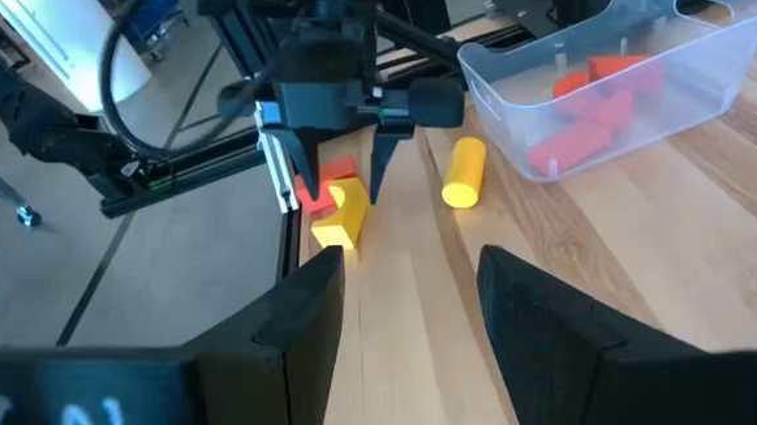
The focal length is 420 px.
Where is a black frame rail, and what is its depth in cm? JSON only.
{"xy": [198, 164], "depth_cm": 54.2}
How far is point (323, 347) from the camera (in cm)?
8.1
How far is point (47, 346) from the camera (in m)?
1.72
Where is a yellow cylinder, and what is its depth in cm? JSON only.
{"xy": [463, 171], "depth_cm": 35.4}
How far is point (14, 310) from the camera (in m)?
1.99
